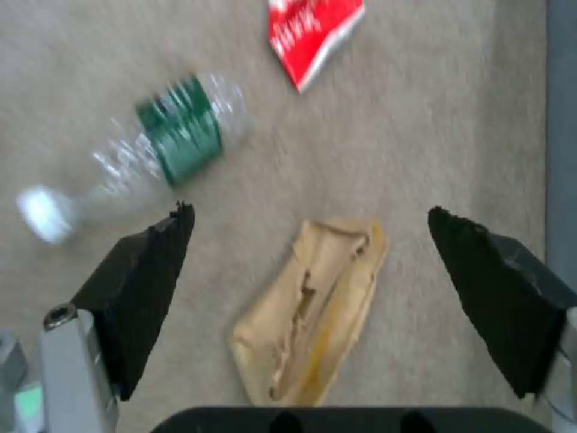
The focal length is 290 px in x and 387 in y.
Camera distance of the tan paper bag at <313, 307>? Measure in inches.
~10.2 inches
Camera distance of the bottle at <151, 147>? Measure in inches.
~8.9 inches
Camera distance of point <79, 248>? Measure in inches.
~9.5 inches
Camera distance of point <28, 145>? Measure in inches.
~9.7 inches
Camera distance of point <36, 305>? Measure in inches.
~8.8 inches
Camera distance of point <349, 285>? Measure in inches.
~10.7 inches
